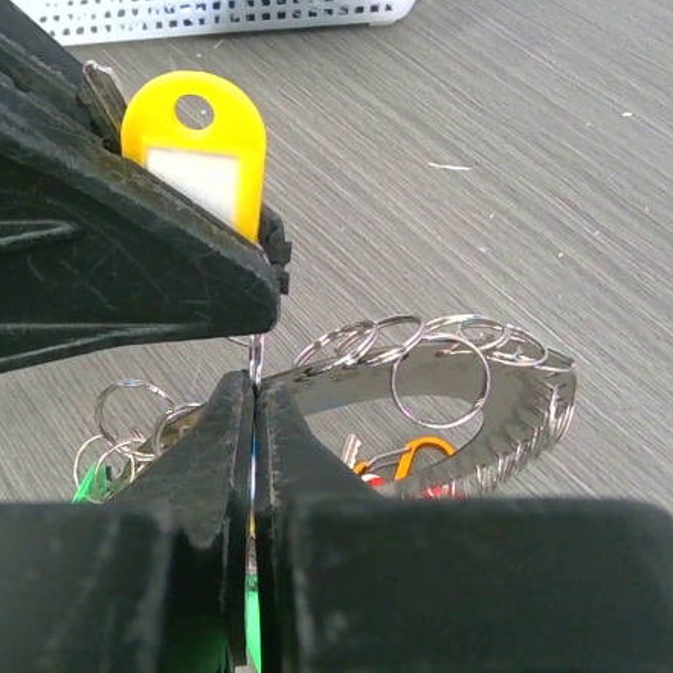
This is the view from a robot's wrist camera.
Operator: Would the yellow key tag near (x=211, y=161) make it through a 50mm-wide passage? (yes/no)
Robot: Yes
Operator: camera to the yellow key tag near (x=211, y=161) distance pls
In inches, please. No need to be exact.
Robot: About 4in
